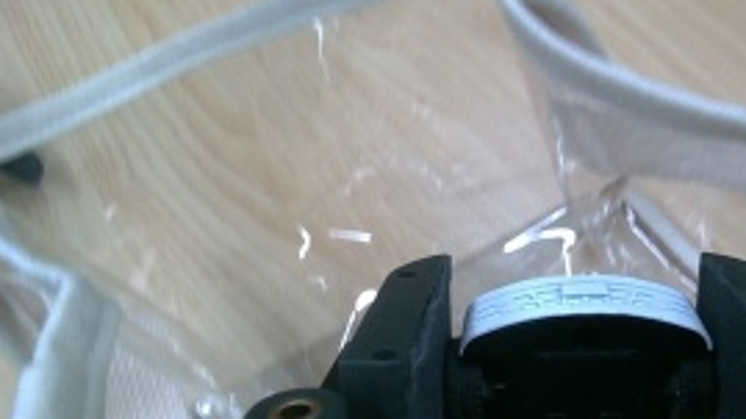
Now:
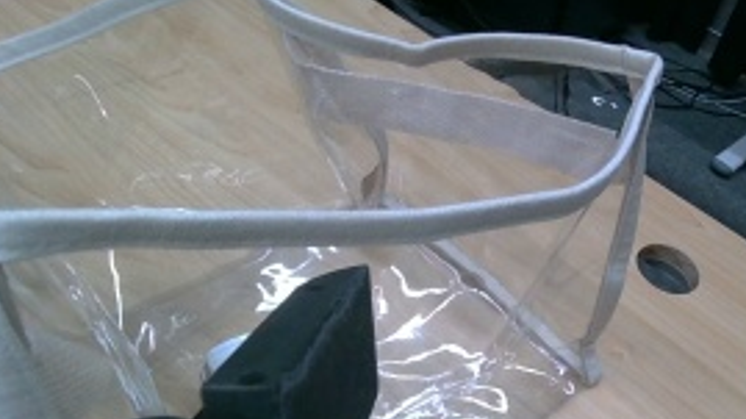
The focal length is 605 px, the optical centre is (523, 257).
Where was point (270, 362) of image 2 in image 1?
on the gripper
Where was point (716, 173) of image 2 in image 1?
out of view
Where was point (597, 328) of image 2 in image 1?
out of view
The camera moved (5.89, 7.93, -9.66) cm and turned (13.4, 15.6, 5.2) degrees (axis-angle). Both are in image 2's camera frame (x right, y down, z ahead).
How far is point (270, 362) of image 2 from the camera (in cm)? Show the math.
In image 1: it moves with the camera, so can't triangulate
Estimated depth ≈ 7.0 cm
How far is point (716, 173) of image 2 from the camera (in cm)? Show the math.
In image 1: out of view, so can't triangulate
Estimated depth ≈ 175.9 cm
